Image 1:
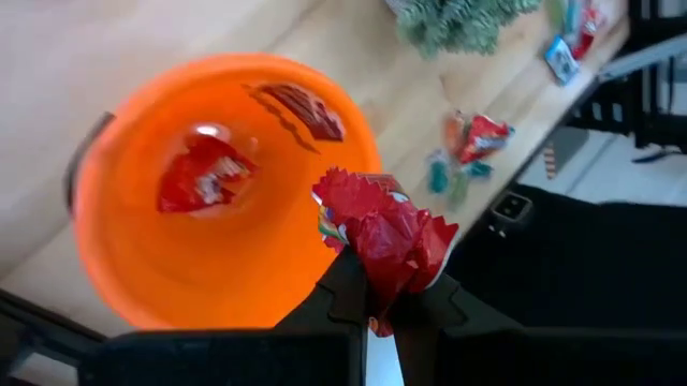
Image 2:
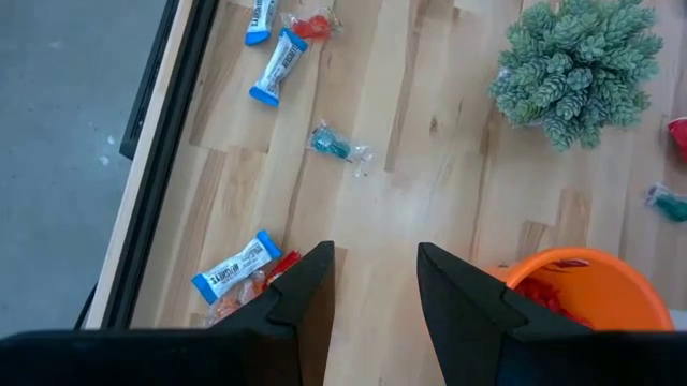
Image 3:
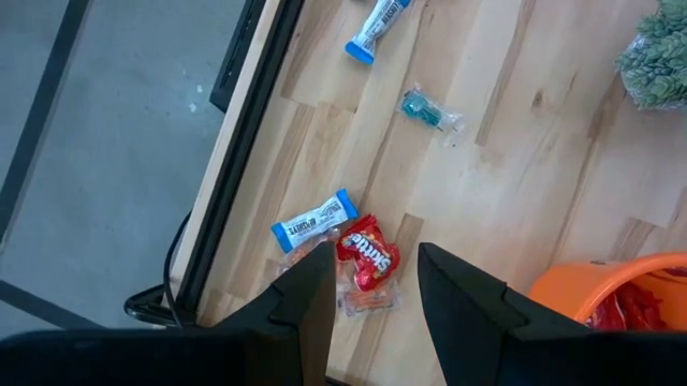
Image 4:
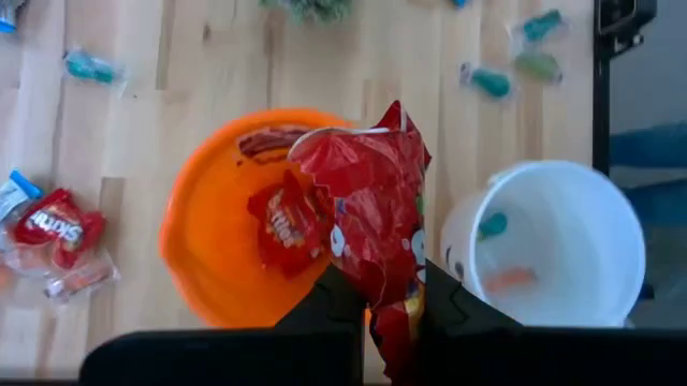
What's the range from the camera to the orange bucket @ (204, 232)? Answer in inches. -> Approximately 10.4 inches.
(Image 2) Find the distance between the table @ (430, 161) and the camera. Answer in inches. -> Approximately 16.1 inches.
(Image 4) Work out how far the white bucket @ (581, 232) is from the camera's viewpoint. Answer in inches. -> Approximately 12.8 inches.
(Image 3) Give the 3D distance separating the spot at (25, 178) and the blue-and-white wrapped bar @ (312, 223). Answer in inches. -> Approximately 60.1 inches.
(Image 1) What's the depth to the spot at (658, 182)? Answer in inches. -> Approximately 121.8 inches.
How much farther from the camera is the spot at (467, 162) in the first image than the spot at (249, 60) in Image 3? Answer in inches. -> 3.2 inches.
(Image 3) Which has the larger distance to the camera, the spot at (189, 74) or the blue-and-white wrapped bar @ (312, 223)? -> The spot at (189, 74).
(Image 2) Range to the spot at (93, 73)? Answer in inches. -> Approximately 46.3 inches.
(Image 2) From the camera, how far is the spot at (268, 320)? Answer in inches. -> Approximately 2.4 inches.
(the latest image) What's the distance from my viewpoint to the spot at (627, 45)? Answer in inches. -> Approximately 15.4 inches.
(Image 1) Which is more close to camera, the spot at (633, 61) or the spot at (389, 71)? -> The spot at (389, 71).
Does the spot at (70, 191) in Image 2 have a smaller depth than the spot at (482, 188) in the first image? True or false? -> False.
